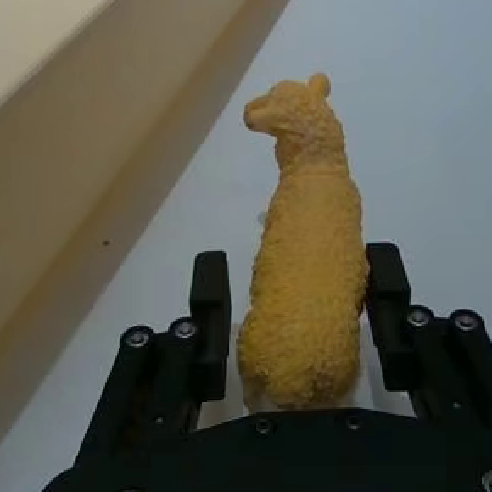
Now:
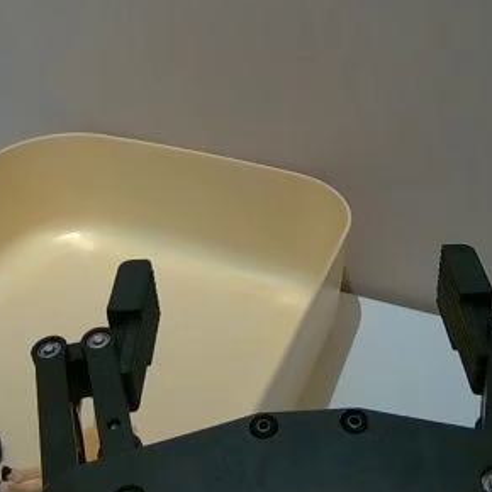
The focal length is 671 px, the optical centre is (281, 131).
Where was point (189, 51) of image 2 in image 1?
out of view
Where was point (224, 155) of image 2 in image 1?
out of view
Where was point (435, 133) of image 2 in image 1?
out of view
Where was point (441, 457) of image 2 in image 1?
on the gripper
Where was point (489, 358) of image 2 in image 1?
on the gripper
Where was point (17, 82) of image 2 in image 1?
out of view
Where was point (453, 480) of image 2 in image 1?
on the gripper
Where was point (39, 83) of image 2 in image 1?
out of view
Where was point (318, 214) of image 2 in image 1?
out of view
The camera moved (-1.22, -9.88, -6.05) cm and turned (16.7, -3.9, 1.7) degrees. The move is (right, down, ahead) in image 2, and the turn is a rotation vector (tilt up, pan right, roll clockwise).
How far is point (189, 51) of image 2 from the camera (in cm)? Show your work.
Same point in image 1: out of view, so can't triangulate
Depth by eye ≈ 41.4 cm
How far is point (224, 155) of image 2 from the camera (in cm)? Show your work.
Same point in image 1: out of view, so can't triangulate
Depth by eye ≈ 44.1 cm
